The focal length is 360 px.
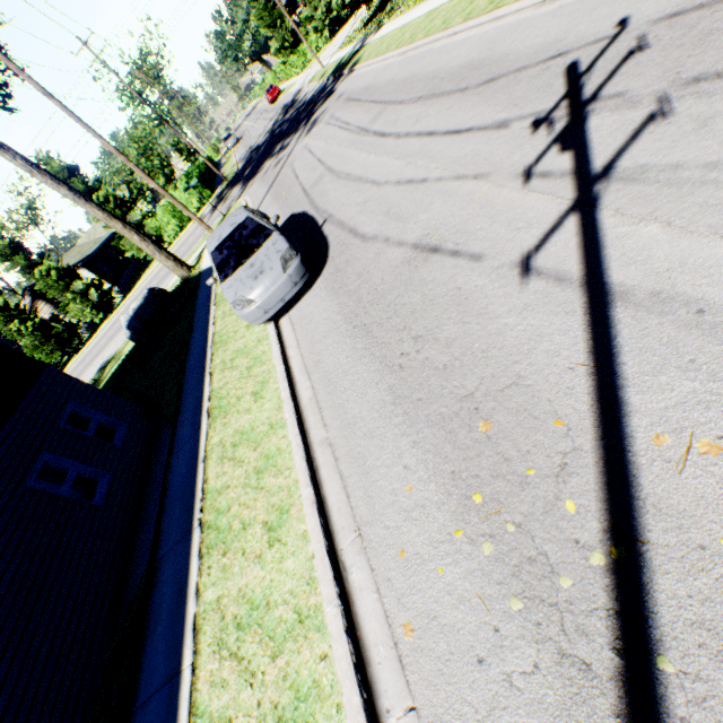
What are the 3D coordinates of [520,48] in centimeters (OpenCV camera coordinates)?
(320, -632, 729)

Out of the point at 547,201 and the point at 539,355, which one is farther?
the point at 547,201

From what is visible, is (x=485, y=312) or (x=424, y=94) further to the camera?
(x=424, y=94)

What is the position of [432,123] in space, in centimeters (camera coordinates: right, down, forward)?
(159, -536, 815)

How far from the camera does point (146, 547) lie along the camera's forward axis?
840cm

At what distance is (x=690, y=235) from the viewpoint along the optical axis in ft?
10.00

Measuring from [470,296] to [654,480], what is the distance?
263cm

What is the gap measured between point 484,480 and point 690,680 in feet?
5.00

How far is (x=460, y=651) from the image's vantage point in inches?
101

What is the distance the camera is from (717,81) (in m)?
3.70

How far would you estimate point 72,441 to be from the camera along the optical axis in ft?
31.6

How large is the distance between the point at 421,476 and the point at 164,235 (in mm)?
36880

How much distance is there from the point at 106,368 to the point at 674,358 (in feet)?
77.8

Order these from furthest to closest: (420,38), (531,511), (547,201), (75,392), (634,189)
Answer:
(420,38)
(75,392)
(547,201)
(634,189)
(531,511)

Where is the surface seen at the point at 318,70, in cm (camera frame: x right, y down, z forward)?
(-379, -2536, 3152)

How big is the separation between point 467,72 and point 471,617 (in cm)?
1052

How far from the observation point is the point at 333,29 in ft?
134

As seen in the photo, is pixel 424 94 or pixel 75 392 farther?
pixel 75 392

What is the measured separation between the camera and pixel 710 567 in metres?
2.01

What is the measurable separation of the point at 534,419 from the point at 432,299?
2.26 m

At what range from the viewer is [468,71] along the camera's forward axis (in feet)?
27.7

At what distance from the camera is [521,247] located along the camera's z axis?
4262 mm

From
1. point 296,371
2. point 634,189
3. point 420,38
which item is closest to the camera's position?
point 634,189
